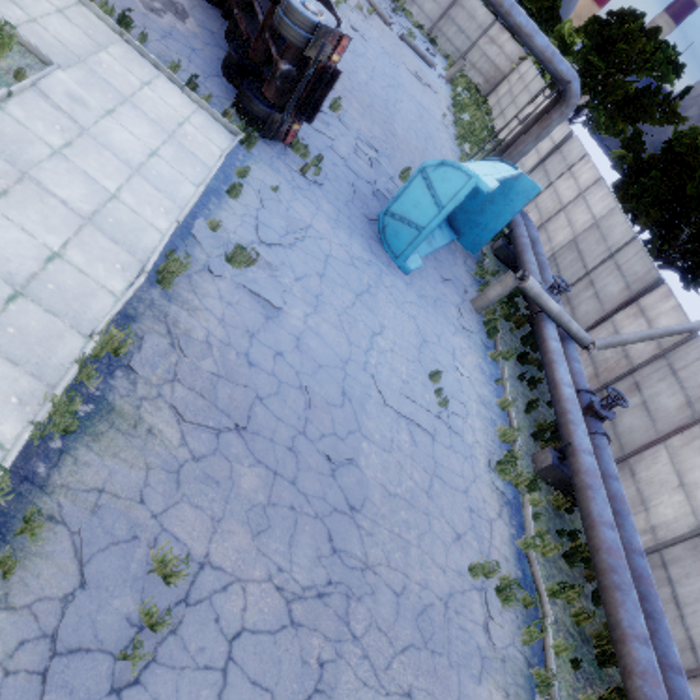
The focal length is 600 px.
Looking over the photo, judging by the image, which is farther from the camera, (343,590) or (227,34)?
(227,34)

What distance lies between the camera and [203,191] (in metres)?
11.3

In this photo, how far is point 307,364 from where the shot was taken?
1041 cm

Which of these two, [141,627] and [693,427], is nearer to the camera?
[141,627]

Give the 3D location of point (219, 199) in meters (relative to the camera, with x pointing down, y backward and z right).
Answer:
(-2.87, -11.64, -2.58)

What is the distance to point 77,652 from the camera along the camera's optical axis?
4.91 meters

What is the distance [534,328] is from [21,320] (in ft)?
48.3

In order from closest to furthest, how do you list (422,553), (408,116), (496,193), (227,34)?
(422,553) < (227,34) < (496,193) < (408,116)

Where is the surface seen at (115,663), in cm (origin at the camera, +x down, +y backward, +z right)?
(294, -513, -221)

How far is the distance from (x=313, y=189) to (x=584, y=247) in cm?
1359

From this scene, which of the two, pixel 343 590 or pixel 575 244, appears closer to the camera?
pixel 343 590

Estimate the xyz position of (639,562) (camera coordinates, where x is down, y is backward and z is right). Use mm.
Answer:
(4229, -12224, 5578)

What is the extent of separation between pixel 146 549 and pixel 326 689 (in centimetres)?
271

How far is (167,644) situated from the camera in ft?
18.4

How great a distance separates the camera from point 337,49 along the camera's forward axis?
13723mm

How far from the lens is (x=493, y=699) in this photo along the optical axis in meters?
8.63

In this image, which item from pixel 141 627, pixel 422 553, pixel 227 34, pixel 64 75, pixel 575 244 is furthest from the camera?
pixel 575 244

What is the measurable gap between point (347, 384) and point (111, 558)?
233 inches

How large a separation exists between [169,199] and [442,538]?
24.6ft

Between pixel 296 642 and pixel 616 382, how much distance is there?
14892mm

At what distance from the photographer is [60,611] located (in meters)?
5.06

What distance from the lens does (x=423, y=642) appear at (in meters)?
8.30

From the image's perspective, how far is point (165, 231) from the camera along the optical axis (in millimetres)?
9769
